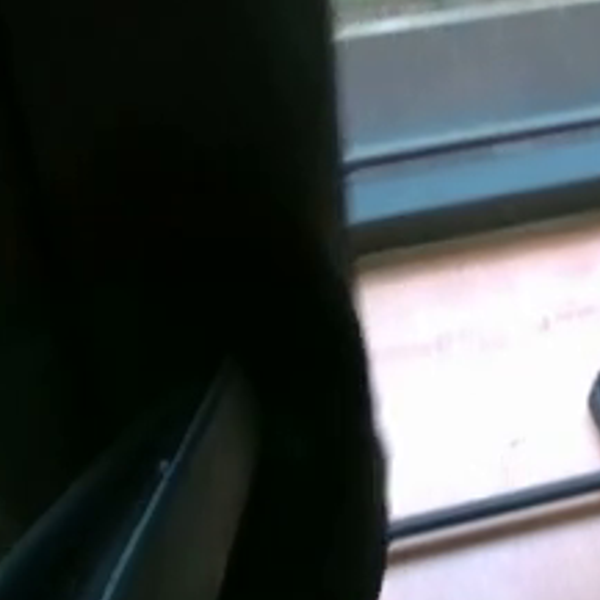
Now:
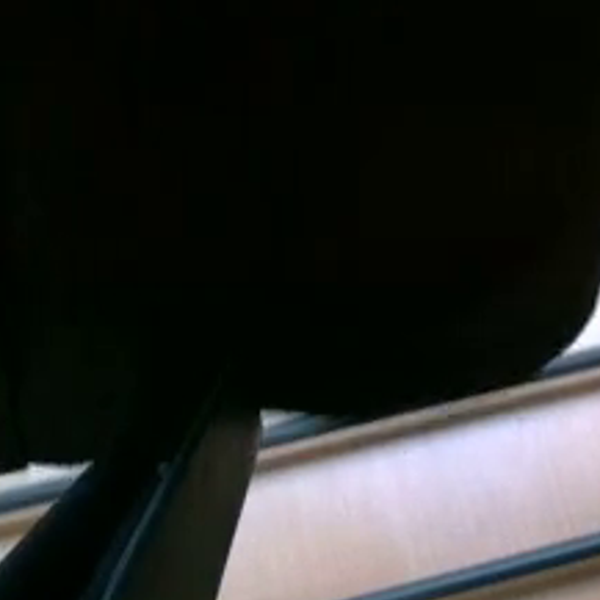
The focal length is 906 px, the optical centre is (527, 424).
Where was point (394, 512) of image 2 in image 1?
out of view
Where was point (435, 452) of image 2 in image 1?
[436, 571]
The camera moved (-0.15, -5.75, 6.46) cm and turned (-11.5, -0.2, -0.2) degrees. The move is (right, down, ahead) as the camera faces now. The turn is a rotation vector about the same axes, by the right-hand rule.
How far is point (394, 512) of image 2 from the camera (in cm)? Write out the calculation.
In image 1: out of view, so can't triangulate
Depth ≈ 77.1 cm
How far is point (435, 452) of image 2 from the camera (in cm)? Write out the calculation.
In image 1: (436, 571)
Lens distortion: small
Corrected for the turn = (436, 571) rotated by (11.5, 0.2, 0.2) degrees = (440, 388)
Disparity in y = 388 - 452 = -64 px
Pixels from centre = 388 - 424 = -36 px
Depth = (focal length · move down - pixels from centre · move ahead) / disparity = (906 · (-5.75) - (-36) · 6.46) / (-64) = (-5209.5 - (-232.56)) / (-64) = -4976.94 / (-64) = 77.8 cm
